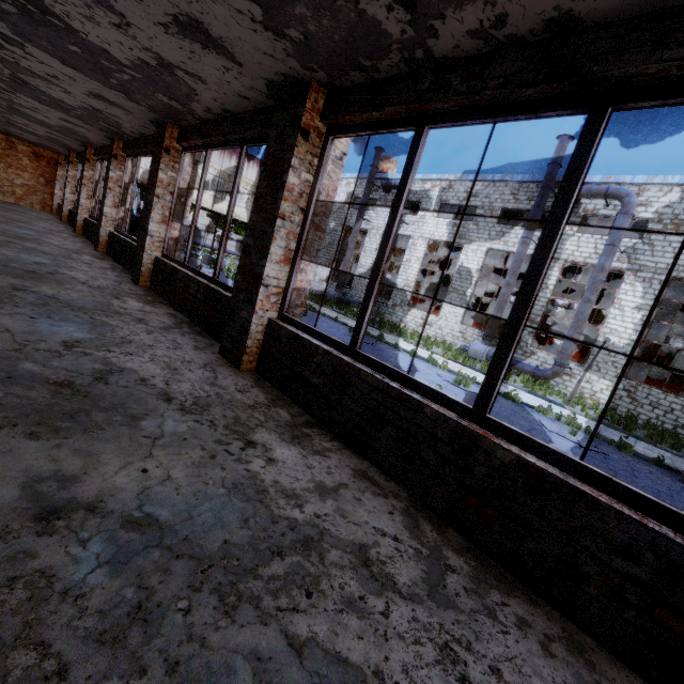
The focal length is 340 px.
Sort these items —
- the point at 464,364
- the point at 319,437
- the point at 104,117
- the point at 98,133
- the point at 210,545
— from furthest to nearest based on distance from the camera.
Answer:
the point at 464,364 > the point at 98,133 > the point at 104,117 > the point at 319,437 > the point at 210,545

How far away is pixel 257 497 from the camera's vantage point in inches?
82.3

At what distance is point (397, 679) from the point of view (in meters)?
1.34

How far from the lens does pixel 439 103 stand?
2666 millimetres

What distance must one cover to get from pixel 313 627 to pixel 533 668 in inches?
40.6

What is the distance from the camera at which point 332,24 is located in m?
2.61

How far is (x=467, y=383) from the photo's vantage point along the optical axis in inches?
497

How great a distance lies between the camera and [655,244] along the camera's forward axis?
16.4m

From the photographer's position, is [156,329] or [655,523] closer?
[655,523]

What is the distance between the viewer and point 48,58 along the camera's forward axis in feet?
16.7

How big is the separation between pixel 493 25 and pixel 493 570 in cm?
342

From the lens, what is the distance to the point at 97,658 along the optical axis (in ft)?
3.72

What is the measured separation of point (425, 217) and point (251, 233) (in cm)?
2370

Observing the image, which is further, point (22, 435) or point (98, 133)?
point (98, 133)

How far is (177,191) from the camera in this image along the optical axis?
689 centimetres

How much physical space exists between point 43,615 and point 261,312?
3.08 m

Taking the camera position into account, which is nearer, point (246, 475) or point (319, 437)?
point (246, 475)

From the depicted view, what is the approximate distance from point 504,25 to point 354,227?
27.3 m

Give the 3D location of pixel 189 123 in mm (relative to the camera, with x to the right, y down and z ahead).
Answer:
(-2741, -3934, 6156)

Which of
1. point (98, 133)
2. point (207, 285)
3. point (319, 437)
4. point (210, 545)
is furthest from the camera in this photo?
point (98, 133)

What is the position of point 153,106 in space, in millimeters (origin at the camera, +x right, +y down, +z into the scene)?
(-3210, -4011, 5820)

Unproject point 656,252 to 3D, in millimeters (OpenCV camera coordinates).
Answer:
(15013, -4257, 16312)

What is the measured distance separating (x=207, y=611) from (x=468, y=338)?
22801 millimetres
